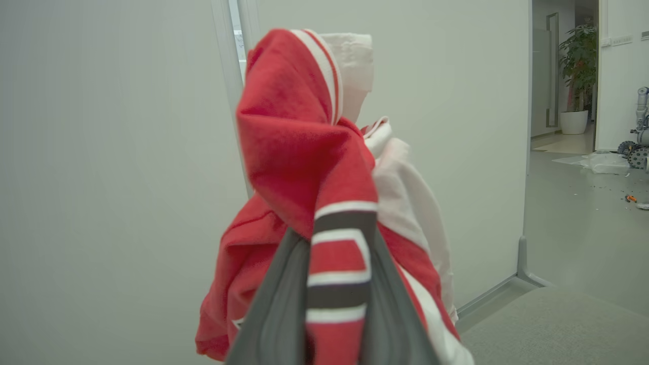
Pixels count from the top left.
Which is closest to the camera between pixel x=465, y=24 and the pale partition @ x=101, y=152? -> the pale partition @ x=101, y=152
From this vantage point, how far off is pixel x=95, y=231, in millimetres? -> around 416 millimetres
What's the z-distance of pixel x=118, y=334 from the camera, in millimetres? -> around 447 millimetres
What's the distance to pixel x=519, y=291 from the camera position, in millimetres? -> around 911 millimetres
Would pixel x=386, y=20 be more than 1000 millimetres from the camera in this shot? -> no
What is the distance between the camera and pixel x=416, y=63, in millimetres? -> around 643 millimetres
